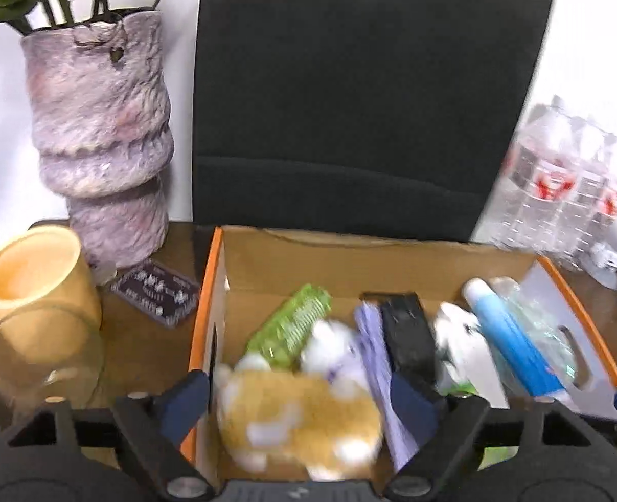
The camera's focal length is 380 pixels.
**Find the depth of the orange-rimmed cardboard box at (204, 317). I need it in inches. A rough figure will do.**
roughly 9in

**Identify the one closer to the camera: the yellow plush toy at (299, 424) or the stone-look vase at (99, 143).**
the yellow plush toy

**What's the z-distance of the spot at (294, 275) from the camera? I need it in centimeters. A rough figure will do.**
roughly 34cm

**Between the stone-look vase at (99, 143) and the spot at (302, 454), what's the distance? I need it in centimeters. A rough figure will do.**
roughly 26cm

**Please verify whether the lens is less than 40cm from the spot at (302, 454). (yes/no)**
yes

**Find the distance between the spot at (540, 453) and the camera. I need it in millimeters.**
roughly 59mm

